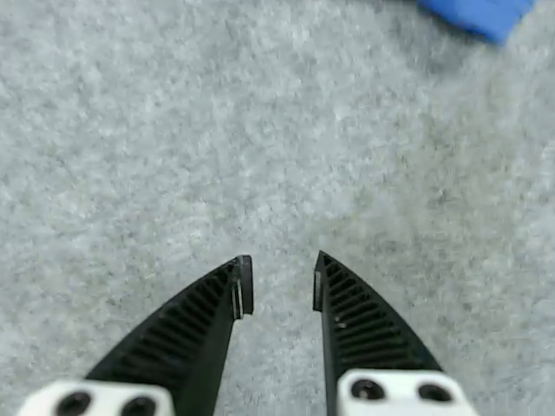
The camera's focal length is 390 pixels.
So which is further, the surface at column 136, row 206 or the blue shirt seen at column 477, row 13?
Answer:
the surface at column 136, row 206
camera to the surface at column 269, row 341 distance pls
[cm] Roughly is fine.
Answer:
approx. 20 cm
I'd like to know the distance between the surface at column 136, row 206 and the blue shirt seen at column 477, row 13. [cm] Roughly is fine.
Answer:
approx. 15 cm
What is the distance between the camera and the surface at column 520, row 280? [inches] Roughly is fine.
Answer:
approx. 8 in
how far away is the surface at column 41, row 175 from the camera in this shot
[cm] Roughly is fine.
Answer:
approx. 16 cm
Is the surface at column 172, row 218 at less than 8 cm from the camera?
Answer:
no
